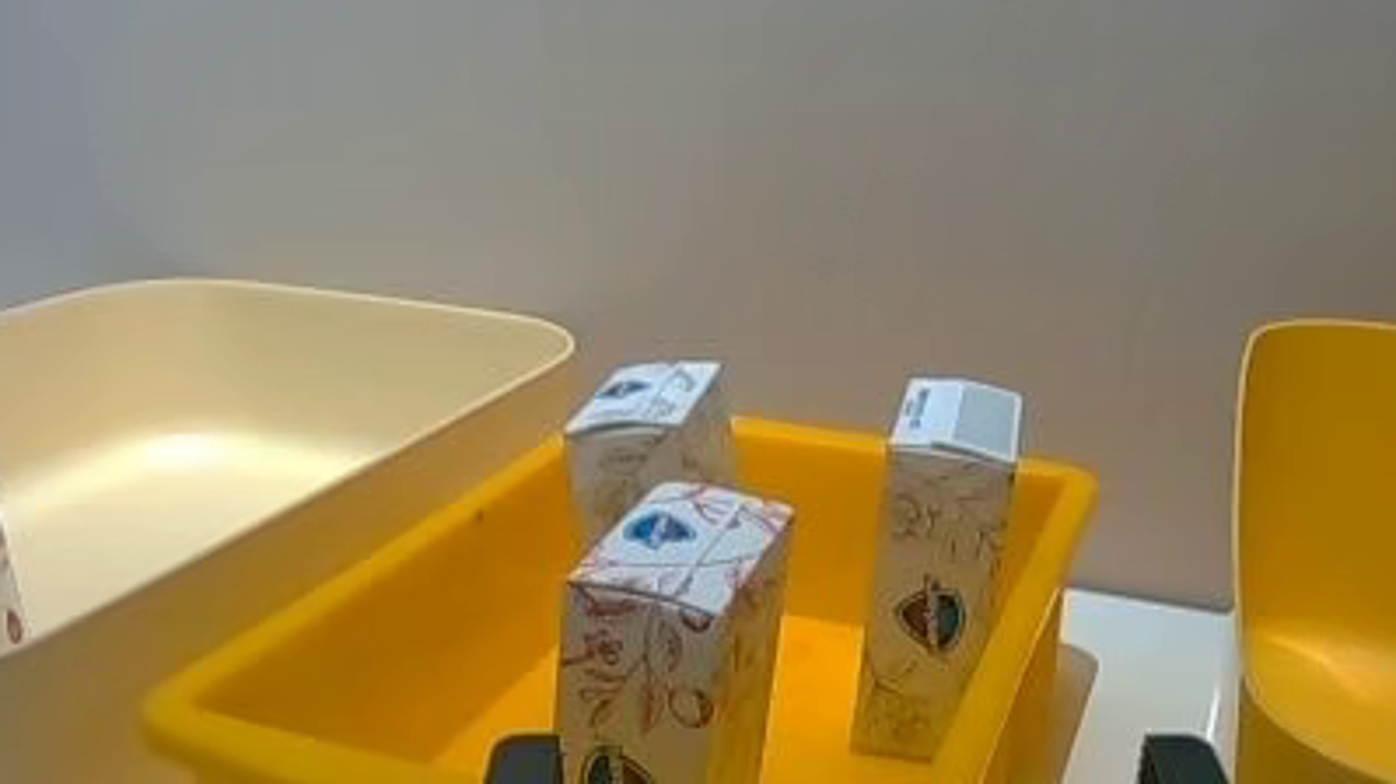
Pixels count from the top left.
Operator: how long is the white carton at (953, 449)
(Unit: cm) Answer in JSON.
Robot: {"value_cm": 11}
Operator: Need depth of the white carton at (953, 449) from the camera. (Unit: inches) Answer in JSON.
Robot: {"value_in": 15}
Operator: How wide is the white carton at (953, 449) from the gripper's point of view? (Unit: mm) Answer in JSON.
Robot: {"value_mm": 34}
